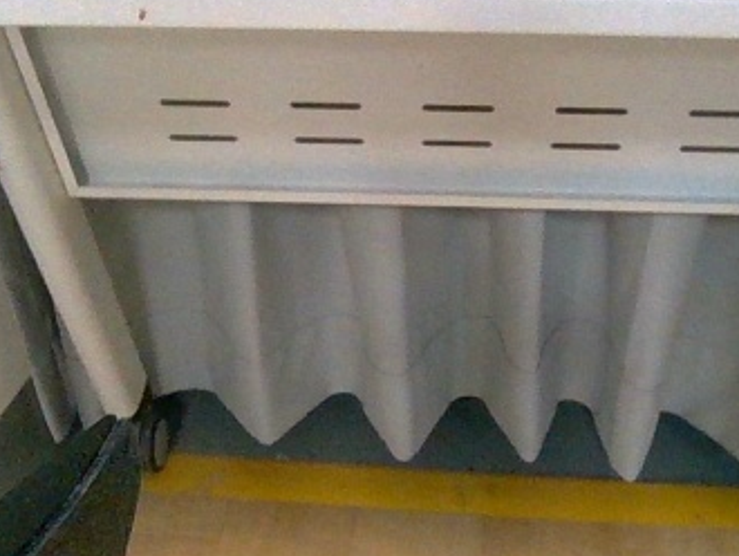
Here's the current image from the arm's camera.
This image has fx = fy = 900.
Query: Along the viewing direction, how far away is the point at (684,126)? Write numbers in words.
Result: fifty-eight centimetres
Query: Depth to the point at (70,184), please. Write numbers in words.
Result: sixty centimetres
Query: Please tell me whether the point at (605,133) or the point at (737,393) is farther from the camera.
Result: the point at (737,393)
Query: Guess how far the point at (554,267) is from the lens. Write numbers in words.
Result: seventy-five centimetres
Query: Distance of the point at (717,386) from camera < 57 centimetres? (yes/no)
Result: no
